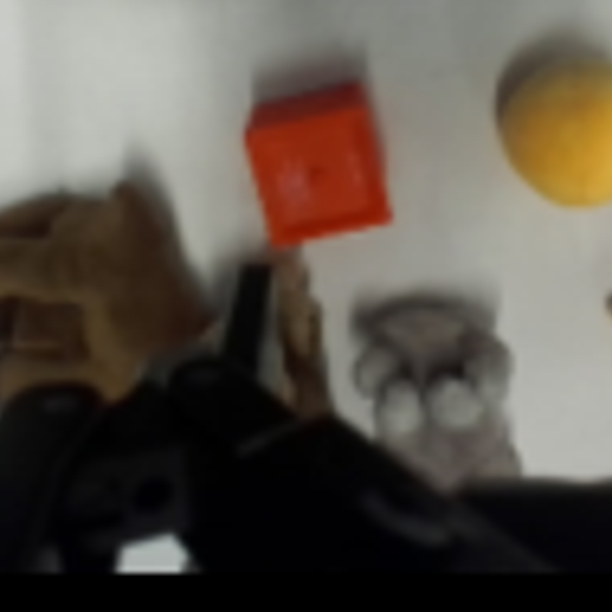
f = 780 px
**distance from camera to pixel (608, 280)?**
It's 41.7 centimetres away.

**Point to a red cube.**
(318, 157)

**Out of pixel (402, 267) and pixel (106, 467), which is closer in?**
Pixel (106, 467), I think.

